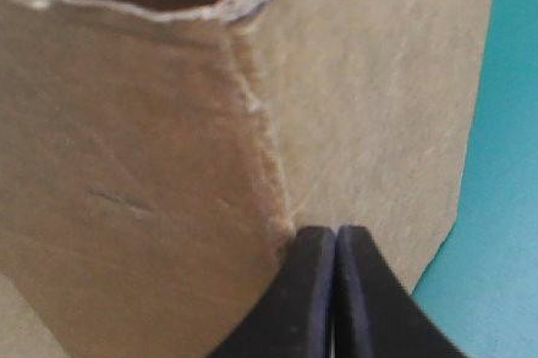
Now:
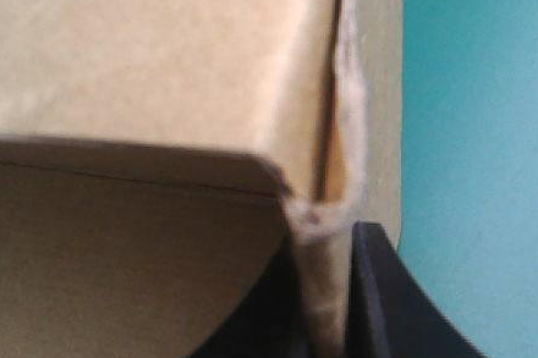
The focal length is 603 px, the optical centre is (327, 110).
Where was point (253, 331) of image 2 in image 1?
on the gripper
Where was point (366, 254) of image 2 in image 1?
on the gripper
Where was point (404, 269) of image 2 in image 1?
on the gripper
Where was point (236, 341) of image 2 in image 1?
on the gripper
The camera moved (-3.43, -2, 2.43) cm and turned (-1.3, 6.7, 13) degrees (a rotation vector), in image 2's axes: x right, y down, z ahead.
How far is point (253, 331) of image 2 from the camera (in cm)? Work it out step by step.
In image 1: it moves with the camera, so can't triangulate
Depth by eye ≈ 8.1 cm
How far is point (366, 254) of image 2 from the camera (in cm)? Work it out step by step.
In image 1: it moves with the camera, so can't triangulate
Depth by eye ≈ 10.4 cm
